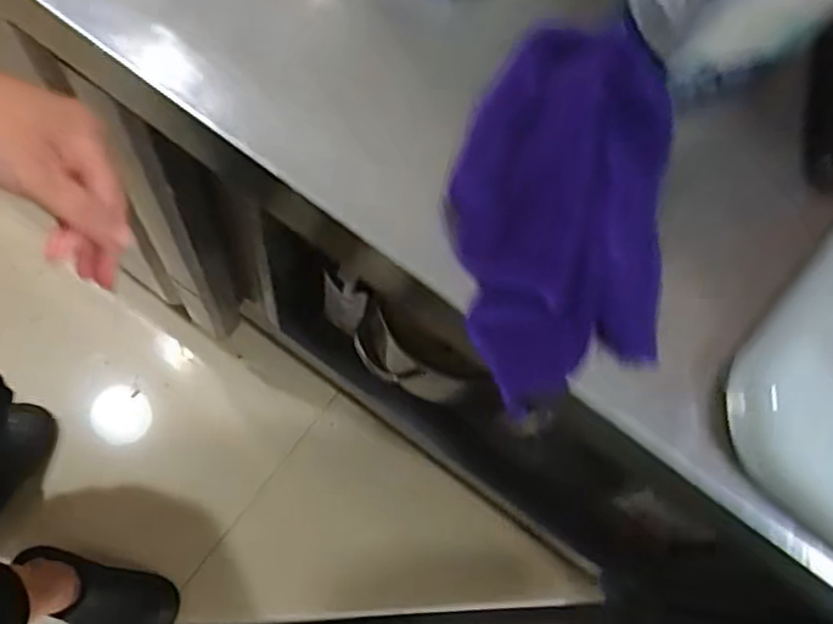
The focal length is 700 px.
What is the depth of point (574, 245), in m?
0.342
